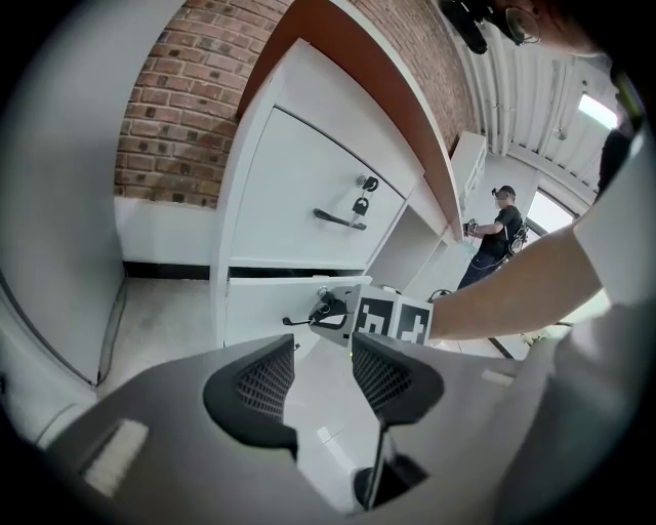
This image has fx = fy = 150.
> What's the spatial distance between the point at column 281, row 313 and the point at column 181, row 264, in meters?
Approximately 0.630 m.
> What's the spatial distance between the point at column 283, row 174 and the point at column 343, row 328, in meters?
Approximately 0.224 m.
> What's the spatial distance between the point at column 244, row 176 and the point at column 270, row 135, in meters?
Approximately 0.048 m.
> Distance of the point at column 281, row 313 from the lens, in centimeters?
About 27.1 cm from the camera.
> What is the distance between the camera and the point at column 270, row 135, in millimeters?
121 mm or so.
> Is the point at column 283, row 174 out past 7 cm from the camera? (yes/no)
yes
